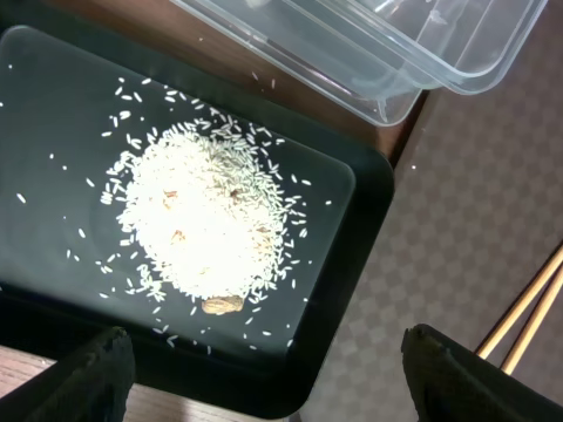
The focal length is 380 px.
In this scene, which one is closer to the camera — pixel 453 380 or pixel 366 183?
pixel 453 380

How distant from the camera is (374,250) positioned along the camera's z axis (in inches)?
11.29

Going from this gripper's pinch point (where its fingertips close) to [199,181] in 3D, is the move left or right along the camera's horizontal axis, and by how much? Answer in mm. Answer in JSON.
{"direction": "left", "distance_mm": 50}

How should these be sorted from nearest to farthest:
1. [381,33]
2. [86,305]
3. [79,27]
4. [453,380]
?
[453,380], [381,33], [79,27], [86,305]

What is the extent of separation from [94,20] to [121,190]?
108 millimetres

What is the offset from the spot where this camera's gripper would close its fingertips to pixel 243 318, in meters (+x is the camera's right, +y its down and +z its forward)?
(-0.023, 0.043, 0.178)

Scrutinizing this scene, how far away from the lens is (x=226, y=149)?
0.842 ft

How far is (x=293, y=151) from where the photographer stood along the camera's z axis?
0.876 feet

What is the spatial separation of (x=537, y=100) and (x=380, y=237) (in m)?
0.164

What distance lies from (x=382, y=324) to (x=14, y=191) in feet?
0.898

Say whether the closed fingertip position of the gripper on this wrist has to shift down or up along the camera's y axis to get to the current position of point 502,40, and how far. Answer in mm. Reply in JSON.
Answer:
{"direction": "up", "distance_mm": 114}

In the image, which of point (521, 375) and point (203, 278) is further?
point (521, 375)

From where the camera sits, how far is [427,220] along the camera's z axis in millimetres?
293

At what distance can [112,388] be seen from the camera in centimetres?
8.7

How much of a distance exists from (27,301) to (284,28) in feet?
0.802

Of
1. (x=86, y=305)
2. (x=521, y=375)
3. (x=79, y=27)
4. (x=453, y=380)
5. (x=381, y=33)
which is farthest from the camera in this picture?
(x=521, y=375)

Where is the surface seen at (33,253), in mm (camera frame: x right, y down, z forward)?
(-162, 28, 240)

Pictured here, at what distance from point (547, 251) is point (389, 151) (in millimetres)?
162

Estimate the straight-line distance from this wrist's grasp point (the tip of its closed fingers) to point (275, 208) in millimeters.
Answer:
176

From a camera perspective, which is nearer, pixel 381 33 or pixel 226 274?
pixel 381 33

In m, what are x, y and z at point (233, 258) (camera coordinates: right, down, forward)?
(-0.033, 0.033, 0.264)

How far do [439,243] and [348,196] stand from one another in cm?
8.3

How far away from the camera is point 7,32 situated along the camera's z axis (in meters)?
0.223

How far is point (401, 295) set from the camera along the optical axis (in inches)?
11.65

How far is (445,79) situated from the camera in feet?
0.585

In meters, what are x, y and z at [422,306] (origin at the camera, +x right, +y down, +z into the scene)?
(0.110, 0.074, 0.300)

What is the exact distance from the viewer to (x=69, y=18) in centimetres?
21.0
